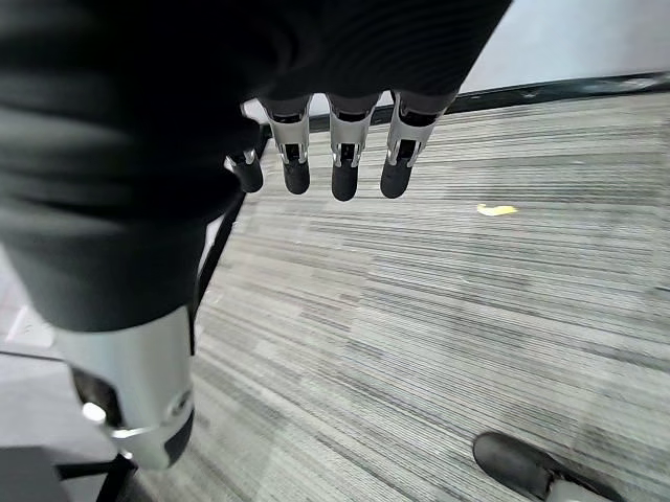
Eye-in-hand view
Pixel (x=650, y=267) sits 50.4 cm from the camera.
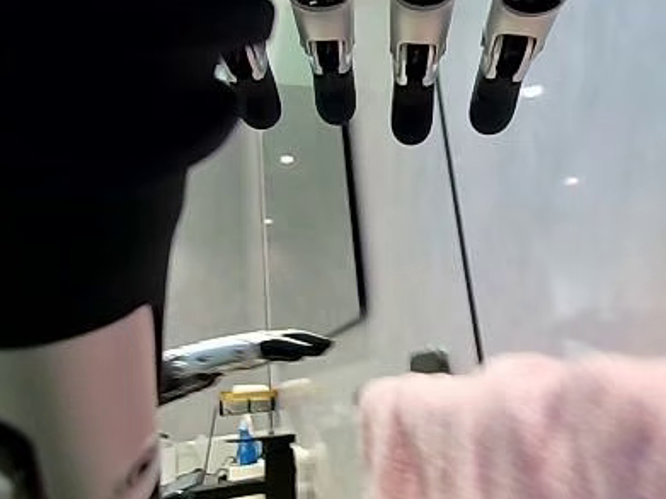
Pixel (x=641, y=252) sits 24.1 cm from the camera.
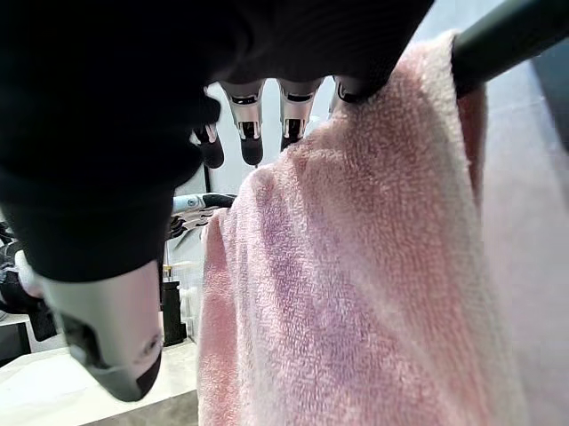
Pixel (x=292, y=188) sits 11.8 cm from the camera.
